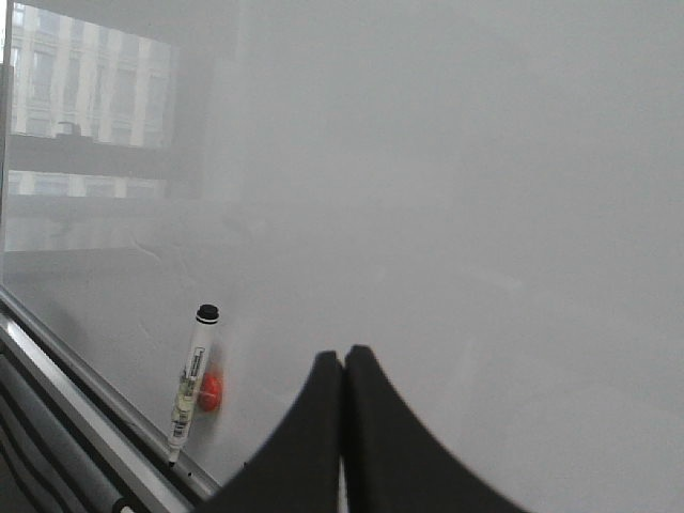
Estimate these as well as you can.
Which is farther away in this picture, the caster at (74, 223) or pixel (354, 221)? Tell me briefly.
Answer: This photo doesn't show any caster.
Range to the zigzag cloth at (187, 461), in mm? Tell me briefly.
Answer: I can't answer that: there isn't a zigzag cloth in the photo.
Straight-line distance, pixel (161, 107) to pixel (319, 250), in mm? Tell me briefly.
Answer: Estimated: 214 millimeters.
